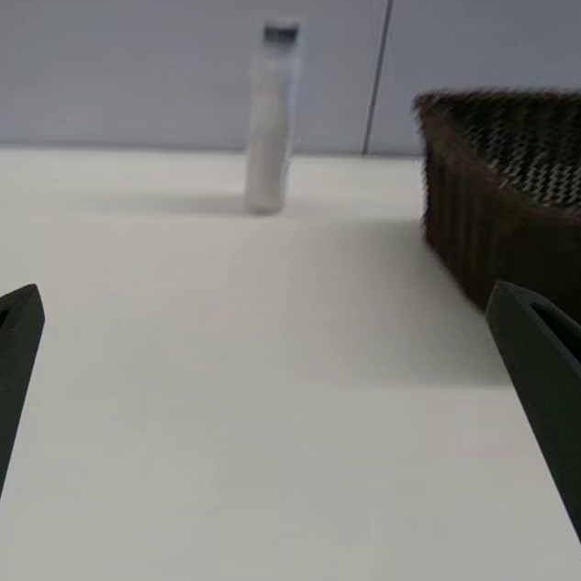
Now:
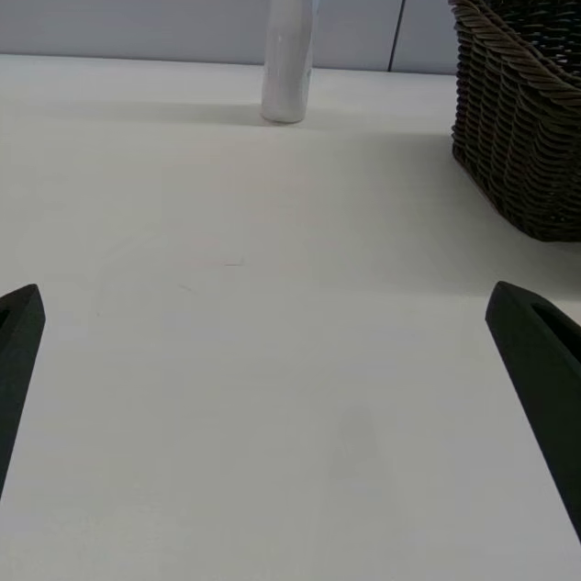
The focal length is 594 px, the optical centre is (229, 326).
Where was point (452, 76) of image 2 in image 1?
[420, 164]
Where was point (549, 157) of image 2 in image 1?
[507, 256]
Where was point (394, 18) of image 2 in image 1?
[367, 109]
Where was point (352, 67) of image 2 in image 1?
[330, 152]
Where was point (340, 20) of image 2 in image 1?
[316, 111]
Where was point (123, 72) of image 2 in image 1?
[114, 160]
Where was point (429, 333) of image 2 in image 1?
[402, 425]
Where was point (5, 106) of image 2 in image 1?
[2, 197]
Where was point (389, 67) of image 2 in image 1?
[364, 150]
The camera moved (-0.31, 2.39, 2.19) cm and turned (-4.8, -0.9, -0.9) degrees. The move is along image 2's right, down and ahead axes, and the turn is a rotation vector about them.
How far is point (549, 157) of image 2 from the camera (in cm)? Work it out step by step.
Same point in image 1: (507, 256)
Lens distortion: small
Corrected for the turn = (507, 256) rotated by (4.8, 0.9, 0.9) degrees = (524, 209)
Shift in y = 209 - 157 = 52 px
Pixels from centre = 209 - 326 = -117 px
Depth = (focal length × move down - pixels from centre × move ahead) / shift = (594 × 2.39 - (-117) × 2.19) / 52 = (1419.66 - (-256.23)) / 52 = 1675.89 / 52 = 32.2 cm
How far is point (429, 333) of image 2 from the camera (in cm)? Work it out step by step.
Same point in image 1: (402, 425)
Lens distortion: small
Corrected for the turn = (402, 425) rotated by (4.8, 0.9, 0.9) degrees = (409, 378)
Shift in y = 378 - 333 = 45 px
Pixels from centre = 378 - 326 = 52 px
Depth = (focal length × move down - pixels from centre × move ahead) / shift = (594 × 2.39 - 52 × 2.19) / 45 = (1419.66 - 113.88) / 45 = 1305.78 / 45 = 29.0 cm
